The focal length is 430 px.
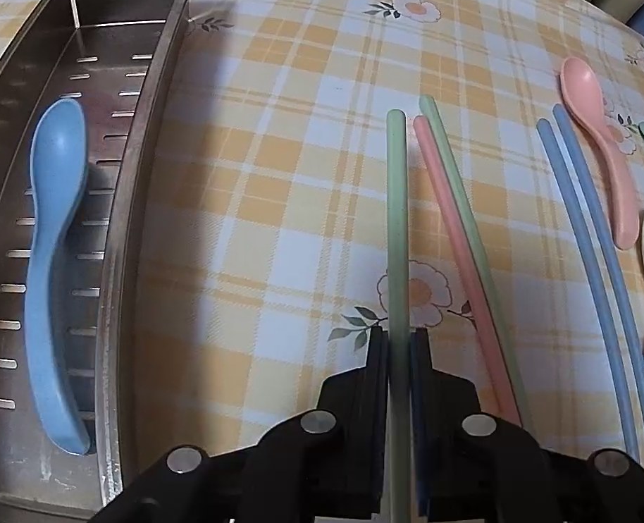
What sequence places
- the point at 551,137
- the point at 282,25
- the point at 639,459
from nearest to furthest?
1. the point at 639,459
2. the point at 551,137
3. the point at 282,25

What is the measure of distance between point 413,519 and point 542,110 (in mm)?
249

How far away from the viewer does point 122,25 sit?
0.770 ft

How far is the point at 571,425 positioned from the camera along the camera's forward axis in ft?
0.504

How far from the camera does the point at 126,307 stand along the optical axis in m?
0.136

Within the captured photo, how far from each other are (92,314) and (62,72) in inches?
6.19

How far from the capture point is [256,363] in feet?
0.511

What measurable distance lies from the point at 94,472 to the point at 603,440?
0.675 feet

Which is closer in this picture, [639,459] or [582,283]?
[639,459]

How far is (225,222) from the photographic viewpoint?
181 mm

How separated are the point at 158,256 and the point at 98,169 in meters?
0.059

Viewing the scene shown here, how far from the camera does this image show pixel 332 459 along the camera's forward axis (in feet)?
0.244

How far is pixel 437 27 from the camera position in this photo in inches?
10.76

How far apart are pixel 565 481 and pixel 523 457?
0.033ft

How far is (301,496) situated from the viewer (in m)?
0.064

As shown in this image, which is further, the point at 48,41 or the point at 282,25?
the point at 282,25

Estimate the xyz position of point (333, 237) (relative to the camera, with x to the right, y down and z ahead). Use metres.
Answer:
(0.005, -0.010, 0.183)

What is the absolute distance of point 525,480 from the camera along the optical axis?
2.36 inches

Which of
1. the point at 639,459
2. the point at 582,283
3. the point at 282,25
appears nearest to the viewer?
the point at 639,459

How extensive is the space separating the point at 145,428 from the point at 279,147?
0.137 m

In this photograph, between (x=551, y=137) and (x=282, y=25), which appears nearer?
(x=551, y=137)

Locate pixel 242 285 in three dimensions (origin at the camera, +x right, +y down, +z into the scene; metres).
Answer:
(-0.032, 0.010, 0.169)

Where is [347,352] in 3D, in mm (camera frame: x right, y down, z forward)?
(9, 34, 162)
